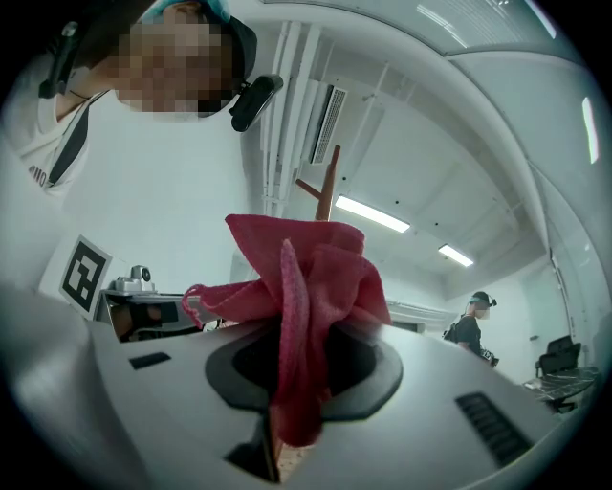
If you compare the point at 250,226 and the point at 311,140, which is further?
the point at 311,140

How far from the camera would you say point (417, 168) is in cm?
165.4

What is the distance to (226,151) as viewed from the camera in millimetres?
1225

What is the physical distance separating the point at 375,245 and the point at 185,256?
326.7cm

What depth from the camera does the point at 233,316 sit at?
0.088 m

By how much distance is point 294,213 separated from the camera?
9.484ft

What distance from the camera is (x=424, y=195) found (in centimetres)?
193.7

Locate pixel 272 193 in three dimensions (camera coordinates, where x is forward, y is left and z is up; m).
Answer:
(1.982, 0.457, 0.699)

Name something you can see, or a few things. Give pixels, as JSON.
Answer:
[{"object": "pole", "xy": [328, 187]}, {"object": "cloth", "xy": [307, 278]}, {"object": "person", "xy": [473, 330]}]

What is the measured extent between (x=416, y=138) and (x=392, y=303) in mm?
2852

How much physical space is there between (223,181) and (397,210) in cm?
274.2

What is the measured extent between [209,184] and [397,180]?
98.13 inches

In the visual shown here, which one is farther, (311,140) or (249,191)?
(249,191)

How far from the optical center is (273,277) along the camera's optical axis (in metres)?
0.094

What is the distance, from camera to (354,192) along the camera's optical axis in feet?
7.451

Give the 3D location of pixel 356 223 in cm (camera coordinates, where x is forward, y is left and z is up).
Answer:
(261.8, -99.1, 35.9)

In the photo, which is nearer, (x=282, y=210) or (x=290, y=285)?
(x=290, y=285)

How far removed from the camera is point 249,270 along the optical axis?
2.600m
